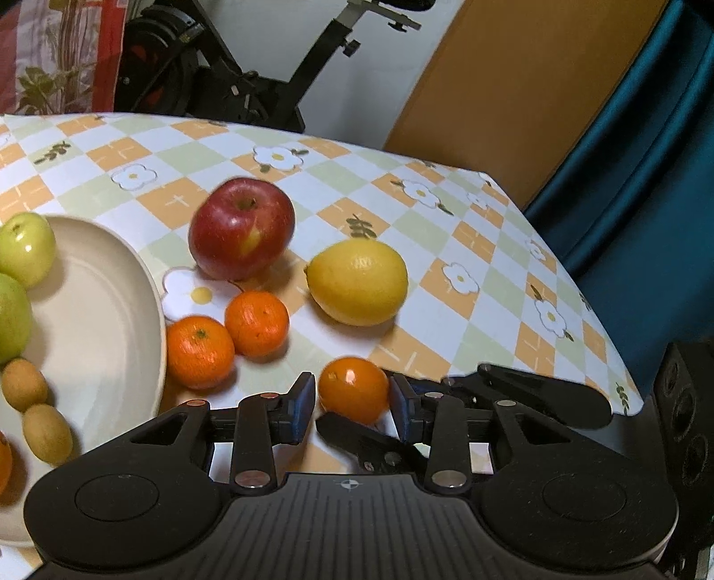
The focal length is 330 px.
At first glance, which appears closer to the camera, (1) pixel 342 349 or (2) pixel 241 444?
(2) pixel 241 444

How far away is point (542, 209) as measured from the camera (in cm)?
59.6

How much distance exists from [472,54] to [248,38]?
3.032 ft

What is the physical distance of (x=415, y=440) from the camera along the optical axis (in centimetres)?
10.2

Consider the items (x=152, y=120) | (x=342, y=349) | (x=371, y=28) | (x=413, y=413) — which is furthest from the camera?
(x=371, y=28)

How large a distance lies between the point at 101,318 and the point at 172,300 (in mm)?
48

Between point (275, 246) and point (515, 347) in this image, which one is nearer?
point (275, 246)

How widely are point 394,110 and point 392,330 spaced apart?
1.102 metres

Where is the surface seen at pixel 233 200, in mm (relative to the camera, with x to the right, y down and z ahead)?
(-68, -58, 179)

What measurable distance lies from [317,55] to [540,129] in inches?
23.59

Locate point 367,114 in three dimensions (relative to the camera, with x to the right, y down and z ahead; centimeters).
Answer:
(6.5, -68.5, 109.0)

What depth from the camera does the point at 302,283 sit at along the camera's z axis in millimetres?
236

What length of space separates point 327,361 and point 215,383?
0.074m

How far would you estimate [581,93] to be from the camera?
40.7 cm

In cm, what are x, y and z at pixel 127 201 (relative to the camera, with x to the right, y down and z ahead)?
(-18.0, -8.1, 21.7)

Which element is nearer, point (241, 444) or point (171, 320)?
point (241, 444)

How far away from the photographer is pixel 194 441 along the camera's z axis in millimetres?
73

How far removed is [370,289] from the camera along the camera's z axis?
19.4cm

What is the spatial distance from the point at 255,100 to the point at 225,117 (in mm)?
151

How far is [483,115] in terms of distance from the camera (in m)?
0.503

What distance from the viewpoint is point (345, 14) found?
0.621m

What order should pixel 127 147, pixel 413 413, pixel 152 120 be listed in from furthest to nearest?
1. pixel 152 120
2. pixel 127 147
3. pixel 413 413

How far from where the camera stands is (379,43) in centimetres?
87.9
